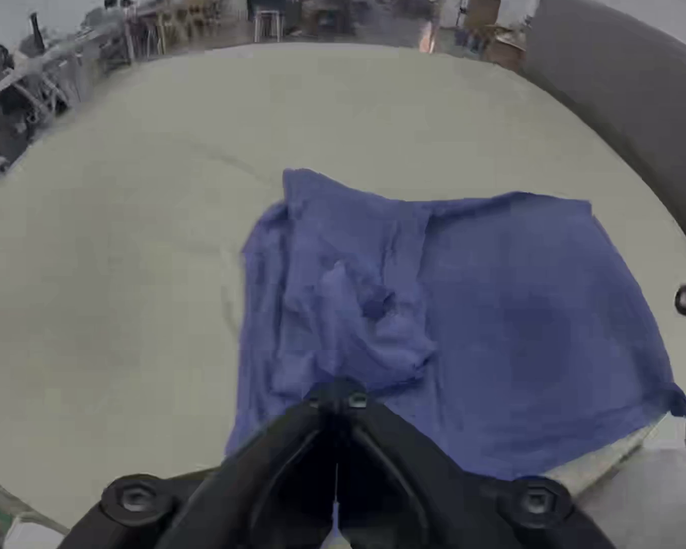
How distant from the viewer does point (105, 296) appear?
11.51 inches

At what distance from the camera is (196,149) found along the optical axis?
1.668ft

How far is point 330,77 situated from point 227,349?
921mm

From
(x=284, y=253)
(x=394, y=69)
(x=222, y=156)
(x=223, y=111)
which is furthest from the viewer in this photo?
(x=394, y=69)

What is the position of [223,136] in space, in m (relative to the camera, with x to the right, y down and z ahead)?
(-0.259, -0.294, 0.539)

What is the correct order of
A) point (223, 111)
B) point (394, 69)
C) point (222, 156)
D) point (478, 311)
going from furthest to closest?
point (394, 69), point (223, 111), point (222, 156), point (478, 311)

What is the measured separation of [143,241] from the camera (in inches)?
13.75

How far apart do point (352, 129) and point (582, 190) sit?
0.514 m

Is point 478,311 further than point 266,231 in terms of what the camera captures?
No

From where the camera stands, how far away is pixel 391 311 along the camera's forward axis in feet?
0.956

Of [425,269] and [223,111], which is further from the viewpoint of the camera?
[223,111]

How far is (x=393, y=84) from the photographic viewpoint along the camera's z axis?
0.770m

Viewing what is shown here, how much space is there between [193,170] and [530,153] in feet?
2.336

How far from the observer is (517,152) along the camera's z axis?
52.0 centimetres

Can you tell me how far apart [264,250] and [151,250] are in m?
0.170

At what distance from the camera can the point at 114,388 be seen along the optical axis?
0.743ft

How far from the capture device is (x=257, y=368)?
0.838 feet

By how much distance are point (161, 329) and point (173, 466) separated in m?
0.146

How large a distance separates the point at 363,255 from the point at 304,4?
4.270m

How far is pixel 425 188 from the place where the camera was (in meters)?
0.423

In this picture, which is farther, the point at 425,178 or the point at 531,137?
the point at 531,137

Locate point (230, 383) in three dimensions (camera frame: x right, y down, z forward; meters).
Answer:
(-0.104, 0.103, 0.245)

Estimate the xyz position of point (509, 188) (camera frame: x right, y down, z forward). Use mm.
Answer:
(292, -144, 434)
